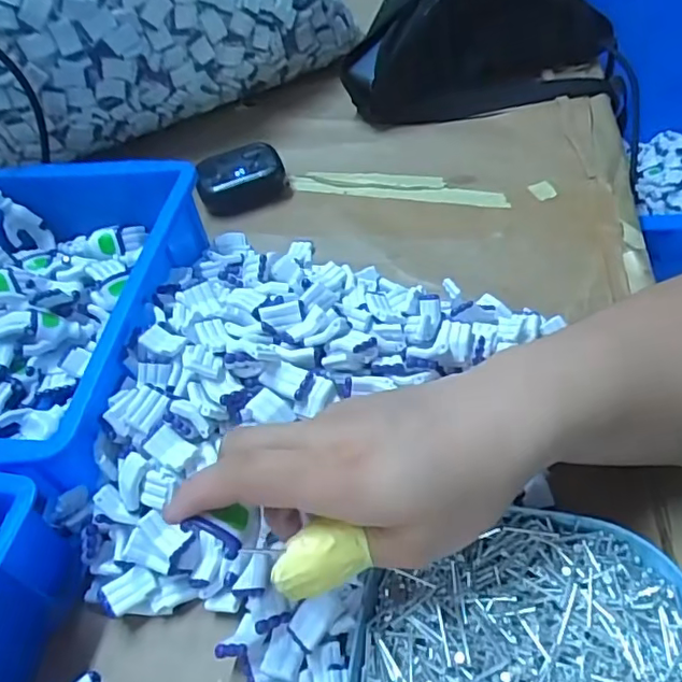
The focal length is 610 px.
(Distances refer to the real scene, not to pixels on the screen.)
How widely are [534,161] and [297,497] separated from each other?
1.266ft

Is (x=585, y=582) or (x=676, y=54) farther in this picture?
(x=676, y=54)

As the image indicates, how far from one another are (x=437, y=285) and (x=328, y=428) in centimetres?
20.4

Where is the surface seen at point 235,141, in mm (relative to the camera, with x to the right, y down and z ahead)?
(-105, -198, 601)

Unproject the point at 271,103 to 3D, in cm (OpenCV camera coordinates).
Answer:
(-7.1, -24.3, 62.0)

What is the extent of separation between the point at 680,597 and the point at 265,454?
188mm

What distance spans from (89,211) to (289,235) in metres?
0.16

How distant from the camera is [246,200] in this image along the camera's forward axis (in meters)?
0.51

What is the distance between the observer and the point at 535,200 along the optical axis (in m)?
0.47

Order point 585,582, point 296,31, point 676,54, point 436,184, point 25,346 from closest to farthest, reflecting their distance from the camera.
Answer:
point 585,582, point 25,346, point 436,184, point 296,31, point 676,54

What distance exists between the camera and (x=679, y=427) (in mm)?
274

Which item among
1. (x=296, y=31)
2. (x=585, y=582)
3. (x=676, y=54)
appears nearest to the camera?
(x=585, y=582)

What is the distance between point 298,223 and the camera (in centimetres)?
48.6

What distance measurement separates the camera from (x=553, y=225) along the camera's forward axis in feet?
1.48

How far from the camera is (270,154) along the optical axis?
0.52 metres

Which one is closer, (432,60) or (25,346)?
(25,346)

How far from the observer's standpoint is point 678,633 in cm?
24.9

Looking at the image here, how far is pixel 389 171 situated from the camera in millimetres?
516

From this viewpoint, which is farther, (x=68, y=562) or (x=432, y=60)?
(x=432, y=60)

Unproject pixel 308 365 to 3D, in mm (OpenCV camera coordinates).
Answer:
(-18, 13, 328)

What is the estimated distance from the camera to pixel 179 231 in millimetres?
453

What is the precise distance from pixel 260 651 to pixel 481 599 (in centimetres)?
10.4

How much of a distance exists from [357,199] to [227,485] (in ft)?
1.08
